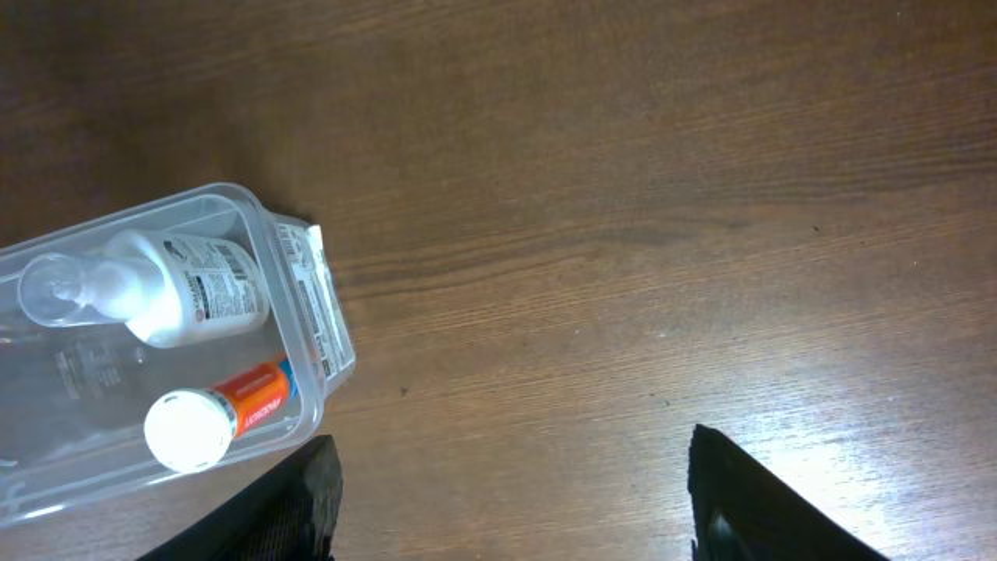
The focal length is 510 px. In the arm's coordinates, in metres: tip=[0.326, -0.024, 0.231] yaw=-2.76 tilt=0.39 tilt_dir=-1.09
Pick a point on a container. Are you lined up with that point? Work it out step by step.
Container: at (84, 376)
Going straight down, the gripper lands at: (511, 317)
Offset right in the image ~ -0.302 m
Offset up in the image ~ -0.045 m
Image right, in the arm's axes = (cos(yaw), sin(yaw)) = (cos(-2.76), sin(-2.76)) = (-0.928, -0.372)
Image up, in the arm's axes = (-sin(yaw), cos(yaw)) = (0.372, -0.928)
Move = offset right * image right + offset up * image up = -0.302 * (-0.928, -0.372) + (-0.045) * (0.372, -0.928) = (0.264, 0.154) m
Target = tip + move = (0.326, -0.024) + (0.264, 0.154) = (0.590, 0.130) m
Distance to move = sqrt(0.264**2 + 0.154**2) = 0.306 m
Lined up (within 0.02 m)? 0.306 >= 0.02, so no
